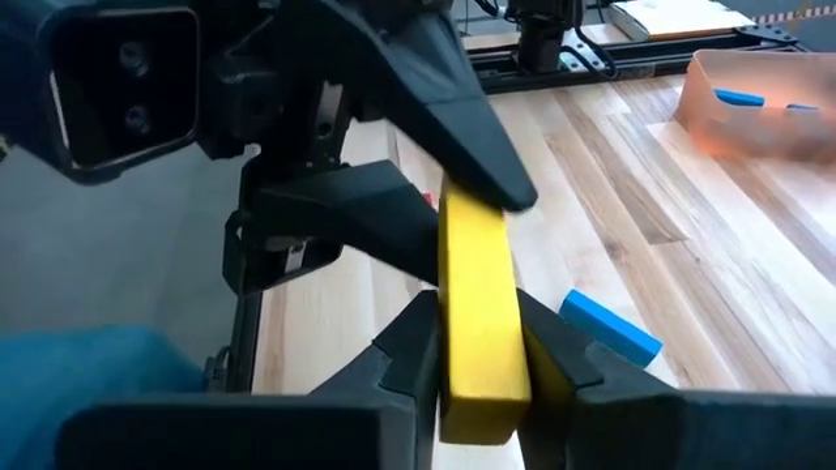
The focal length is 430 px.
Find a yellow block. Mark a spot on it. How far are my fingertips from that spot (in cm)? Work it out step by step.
Where the fingertips would meet: pixel (465, 311), depth ≈ 10.9 cm
Yellow block: pixel (486, 391), depth ≈ 7.5 cm
Ahead = object depth - fingertip depth = 7.5 - 10.9 = -3.4 cm
Right of the fingertips ≈ 0.1 cm
Down from the fingertips ≈ 0.9 cm
Distance = √(ahead² + right² + down²) = √((-3.4)² + 0.1² + 0.9²) = 3.5 cm
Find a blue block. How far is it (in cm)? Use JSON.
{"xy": [610, 330], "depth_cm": 32.5}
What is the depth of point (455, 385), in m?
0.075
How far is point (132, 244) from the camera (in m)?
1.559
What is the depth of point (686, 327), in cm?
34.7
